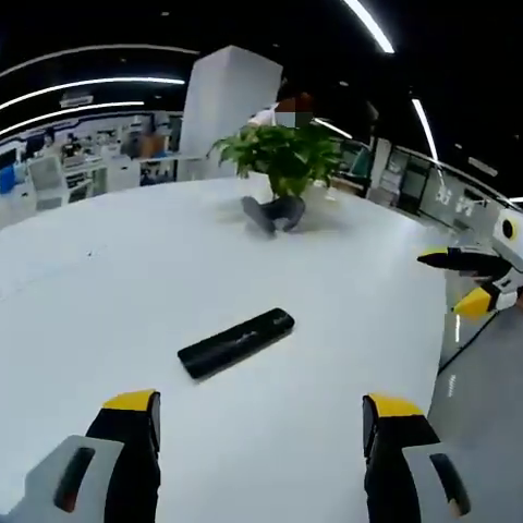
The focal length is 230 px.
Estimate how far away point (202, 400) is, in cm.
19.5
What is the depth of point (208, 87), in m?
2.217
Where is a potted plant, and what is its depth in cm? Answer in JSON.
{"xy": [298, 157], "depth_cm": 50.4}
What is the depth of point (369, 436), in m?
0.076
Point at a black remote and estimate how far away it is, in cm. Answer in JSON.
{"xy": [227, 348], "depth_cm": 24.0}
